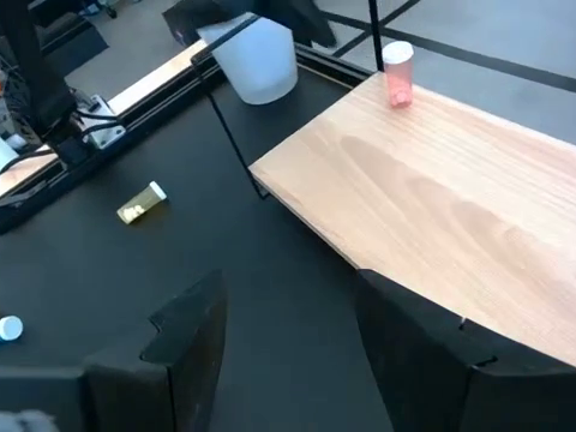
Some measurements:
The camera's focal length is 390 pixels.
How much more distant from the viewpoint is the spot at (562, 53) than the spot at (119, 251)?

Approx. 1.224 m.

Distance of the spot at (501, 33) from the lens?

Approx. 1.888 m.

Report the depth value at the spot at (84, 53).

Approx. 3.170 m.

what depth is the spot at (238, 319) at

Approx. 0.367 m.

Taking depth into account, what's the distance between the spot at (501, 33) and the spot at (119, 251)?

Approx. 2.063 m.

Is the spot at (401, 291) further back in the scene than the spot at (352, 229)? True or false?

False.

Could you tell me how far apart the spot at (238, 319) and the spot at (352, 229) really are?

Approx. 0.137 m.

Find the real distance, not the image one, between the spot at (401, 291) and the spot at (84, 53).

Approx. 3.827 m.

